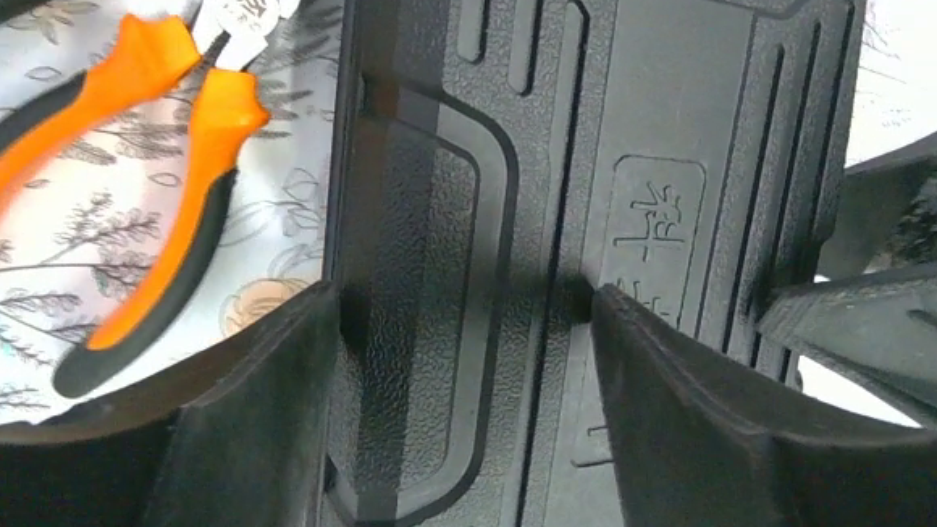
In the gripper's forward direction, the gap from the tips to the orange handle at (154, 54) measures 4.7cm.
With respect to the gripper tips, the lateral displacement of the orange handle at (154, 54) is 7.6cm to the left.
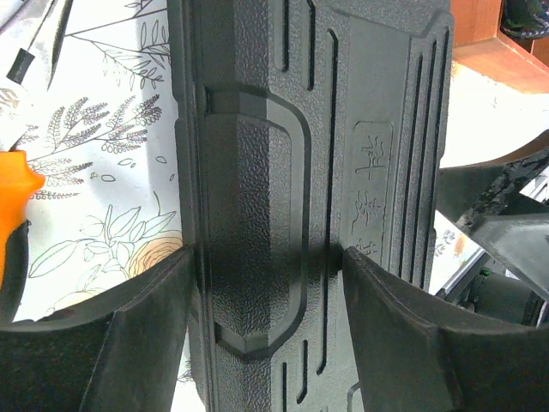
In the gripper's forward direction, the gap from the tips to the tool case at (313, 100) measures 2.7cm.
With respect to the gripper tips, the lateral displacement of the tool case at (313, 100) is 1.7cm to the right.
